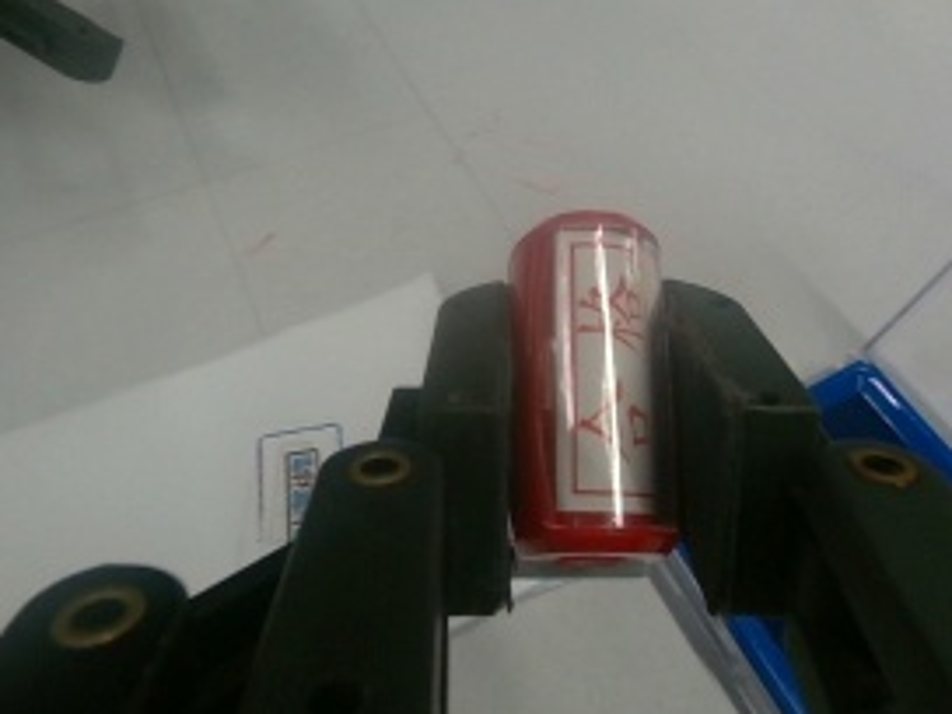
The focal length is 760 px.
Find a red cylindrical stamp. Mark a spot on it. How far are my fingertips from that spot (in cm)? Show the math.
Where the fingertips would meet: pixel (576, 347), depth ≈ 11.2 cm
Red cylindrical stamp: pixel (593, 519), depth ≈ 8.3 cm
Forward = object depth - fingertip depth = 8.3 - 11.2 = -2.9 cm
Right of the fingertips ≈ 0.0 cm
Down from the fingertips ≈ 1.7 cm
Distance = √(forward² + right² + down²) = √((-2.9)² + 0.0² + 1.7²) = 3.4 cm
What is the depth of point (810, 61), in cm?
33.8
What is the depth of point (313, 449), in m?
0.219
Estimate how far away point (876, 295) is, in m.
0.260
